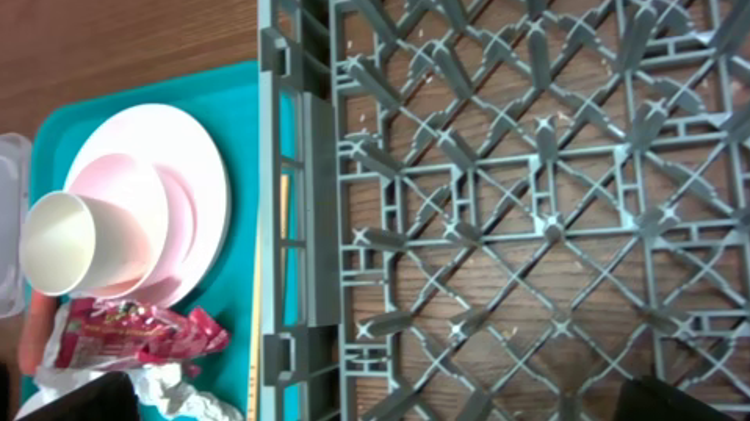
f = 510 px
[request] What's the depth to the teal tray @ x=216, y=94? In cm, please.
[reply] About 45.0 cm.
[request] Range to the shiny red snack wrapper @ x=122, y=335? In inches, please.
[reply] About 15.9 in.
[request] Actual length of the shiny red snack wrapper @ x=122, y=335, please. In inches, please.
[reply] About 5.2 in.
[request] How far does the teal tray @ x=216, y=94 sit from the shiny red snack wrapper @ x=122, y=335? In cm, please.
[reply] About 21.7 cm.
